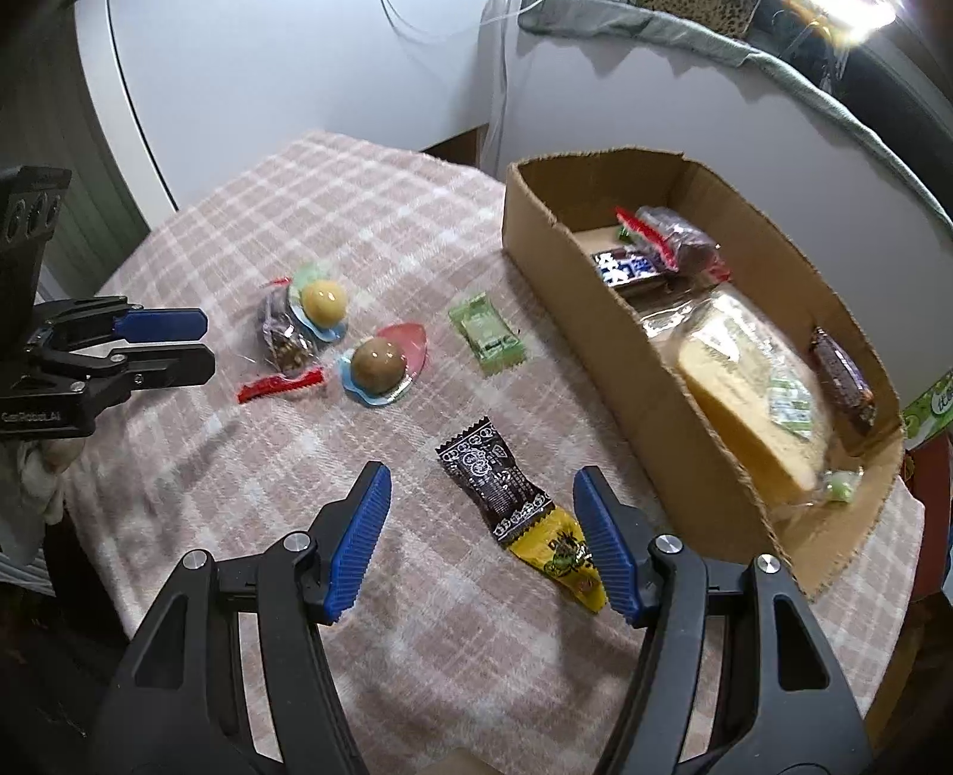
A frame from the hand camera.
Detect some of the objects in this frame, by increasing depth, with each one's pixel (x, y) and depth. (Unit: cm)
- cardboard box: [709, 499], 11.1 cm
- packaged bread: [766, 405], 13.3 cm
- yellow candy wrapper: [555, 545], 13.8 cm
- black candy wrapper: [478, 459], 15.6 cm
- brown round candy: [379, 365], 17.0 cm
- red clear snack package: [284, 357], 17.3 cm
- yellow round candy: [324, 302], 18.2 cm
- red clear snack package: [684, 249], 18.3 cm
- green candy packet: [495, 347], 19.0 cm

